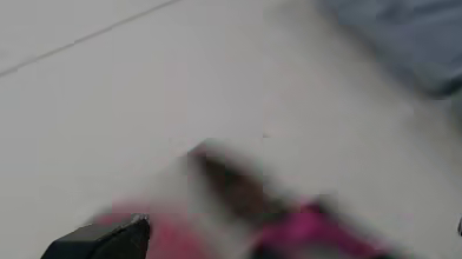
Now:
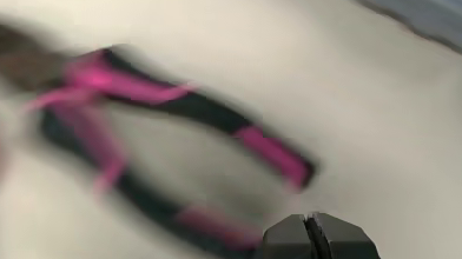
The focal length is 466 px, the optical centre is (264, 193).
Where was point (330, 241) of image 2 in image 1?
on the gripper
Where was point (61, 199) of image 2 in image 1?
out of view
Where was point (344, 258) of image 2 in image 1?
on the gripper
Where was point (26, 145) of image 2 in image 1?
out of view
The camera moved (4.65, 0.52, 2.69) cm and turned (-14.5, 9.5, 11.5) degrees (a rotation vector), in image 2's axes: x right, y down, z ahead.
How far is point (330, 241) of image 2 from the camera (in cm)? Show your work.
Same point in image 1: it moves with the camera, so can't triangulate
Depth by eye ≈ 7.7 cm
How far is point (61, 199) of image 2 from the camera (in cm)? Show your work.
Same point in image 1: out of view, so can't triangulate
Depth by eye ≈ 16.7 cm
